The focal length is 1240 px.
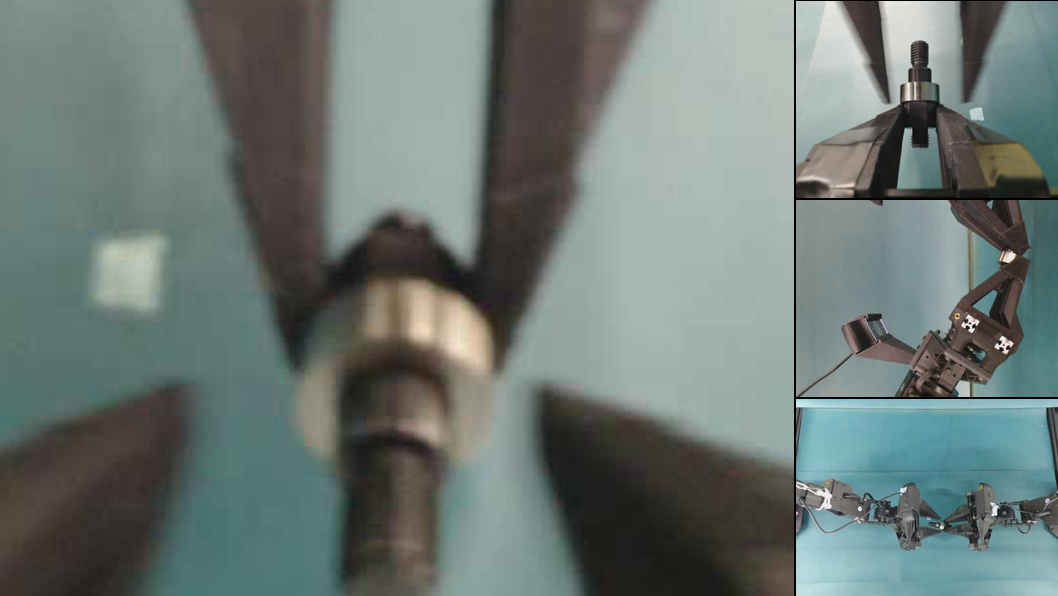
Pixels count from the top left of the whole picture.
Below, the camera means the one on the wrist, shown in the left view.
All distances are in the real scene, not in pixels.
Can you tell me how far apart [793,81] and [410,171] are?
11.0 centimetres

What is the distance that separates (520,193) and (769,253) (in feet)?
0.627

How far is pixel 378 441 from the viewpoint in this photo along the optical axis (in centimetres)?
10.9

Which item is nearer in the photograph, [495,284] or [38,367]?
[495,284]

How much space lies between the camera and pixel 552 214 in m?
0.118

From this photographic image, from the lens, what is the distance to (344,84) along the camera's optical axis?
0.958 feet

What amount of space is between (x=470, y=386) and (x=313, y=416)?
16mm

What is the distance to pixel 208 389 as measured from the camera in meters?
0.247

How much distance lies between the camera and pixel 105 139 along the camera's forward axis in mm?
271

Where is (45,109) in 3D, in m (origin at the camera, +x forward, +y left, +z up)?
(0.272, 0.077, 0.041)

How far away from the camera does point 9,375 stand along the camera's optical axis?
0.787 feet

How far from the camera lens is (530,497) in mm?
249

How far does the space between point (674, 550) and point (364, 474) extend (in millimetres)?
27

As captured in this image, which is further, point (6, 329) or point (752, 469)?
point (6, 329)

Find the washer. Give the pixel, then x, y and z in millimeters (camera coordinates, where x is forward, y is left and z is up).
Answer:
(394,356), at (115, 0, -5)

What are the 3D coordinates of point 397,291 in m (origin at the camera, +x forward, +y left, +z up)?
(0.119, 0.000, 0.001)

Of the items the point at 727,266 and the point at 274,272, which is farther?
the point at 727,266

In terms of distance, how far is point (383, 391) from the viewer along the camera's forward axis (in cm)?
11.3
